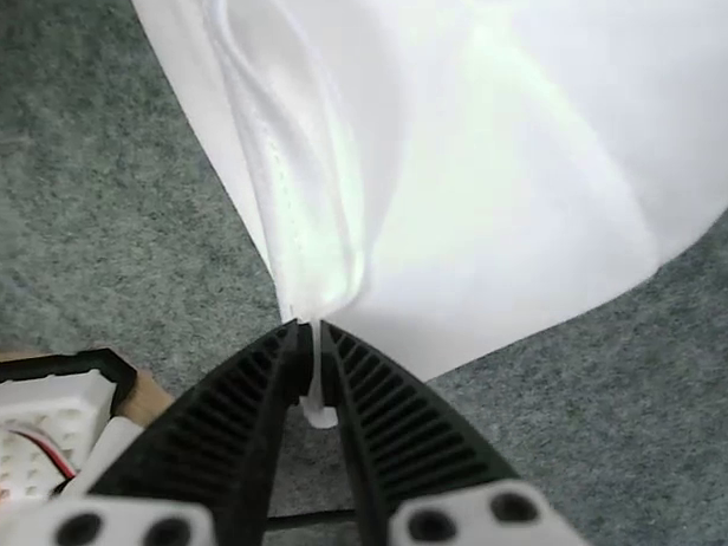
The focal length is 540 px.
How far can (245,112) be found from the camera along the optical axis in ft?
0.478

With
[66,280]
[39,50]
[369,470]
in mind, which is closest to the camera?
[369,470]

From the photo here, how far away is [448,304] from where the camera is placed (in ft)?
0.572

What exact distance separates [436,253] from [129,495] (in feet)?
0.365

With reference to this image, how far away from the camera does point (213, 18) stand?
5.34 inches

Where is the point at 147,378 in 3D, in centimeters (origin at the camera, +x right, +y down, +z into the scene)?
(-7.7, 3.7, 18.9)

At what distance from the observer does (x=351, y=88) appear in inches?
5.70

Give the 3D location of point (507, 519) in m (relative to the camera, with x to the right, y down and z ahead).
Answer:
(0.020, 0.035, 0.077)

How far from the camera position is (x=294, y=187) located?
15.2 cm

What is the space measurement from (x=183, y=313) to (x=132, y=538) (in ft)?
0.372

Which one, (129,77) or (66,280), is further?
(66,280)

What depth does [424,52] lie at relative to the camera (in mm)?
141

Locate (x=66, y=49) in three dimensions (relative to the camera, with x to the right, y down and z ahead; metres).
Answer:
(-0.078, -0.059, 0.140)

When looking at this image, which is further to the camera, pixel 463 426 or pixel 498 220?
pixel 498 220

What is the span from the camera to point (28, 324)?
0.179 metres

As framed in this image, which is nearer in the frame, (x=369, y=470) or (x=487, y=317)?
(x=369, y=470)

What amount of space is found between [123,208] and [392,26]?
0.308ft

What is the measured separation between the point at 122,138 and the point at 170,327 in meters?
0.063

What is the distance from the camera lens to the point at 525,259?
0.167 m

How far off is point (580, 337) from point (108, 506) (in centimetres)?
15.1

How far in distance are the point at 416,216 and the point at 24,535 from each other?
121 millimetres

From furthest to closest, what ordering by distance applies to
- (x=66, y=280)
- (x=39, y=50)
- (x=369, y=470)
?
(x=66, y=280) → (x=39, y=50) → (x=369, y=470)

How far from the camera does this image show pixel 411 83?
14.4 centimetres
